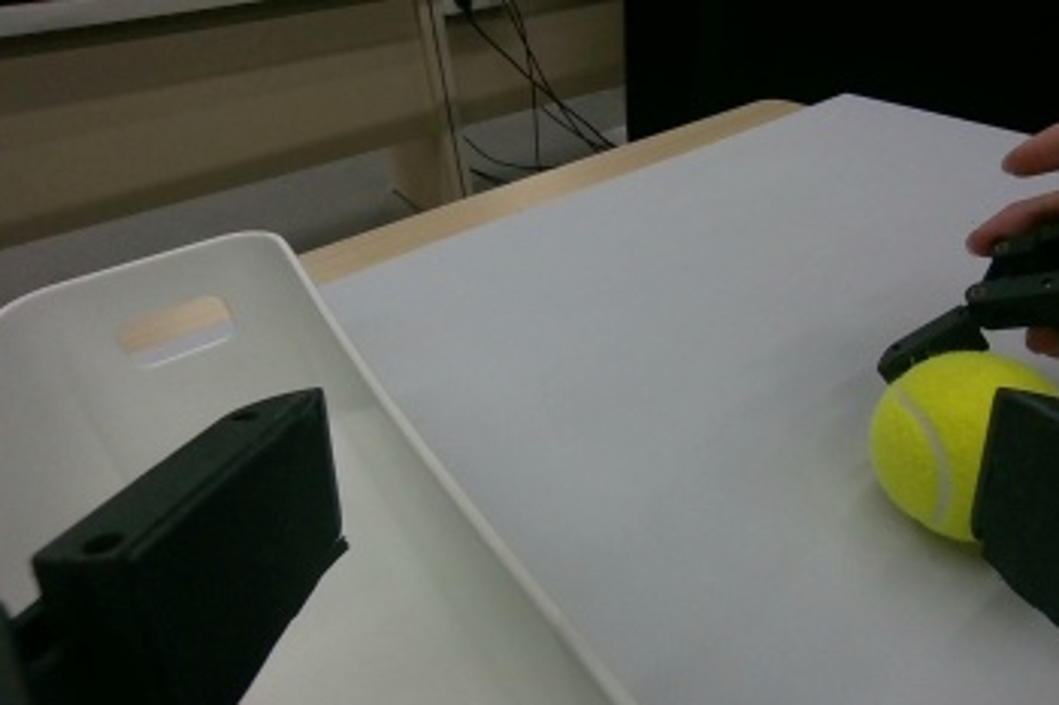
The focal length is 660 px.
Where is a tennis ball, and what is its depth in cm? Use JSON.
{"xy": [930, 425], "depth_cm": 22.6}
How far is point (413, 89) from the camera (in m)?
1.543
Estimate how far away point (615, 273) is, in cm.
42.2
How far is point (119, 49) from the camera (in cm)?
123.5
